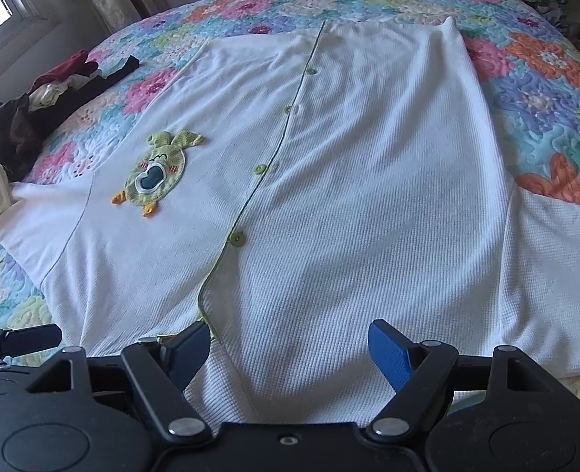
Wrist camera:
Q1. For the white garment seen at (366,187) and the spot at pixel (87,111), whose distance to the camera is larger?
A1. the spot at pixel (87,111)

Q2. Depth of the bed seen at (561,122) from the viewer? Use centimeters.
A2. ~33.6 cm

Q3. how far away is the spot at pixel (303,318) from the camera in this shot
Use centimeters.
A3. ~28.8 cm

Q4. How far away from the viewer does the spot at pixel (59,66) sit? Use centimeters.
A4. ~64.6 cm

Q5. what is distance between the white garment seen at (366,187) and the bed seen at (561,122)
Use centimeters.
A5. ~29.8 cm

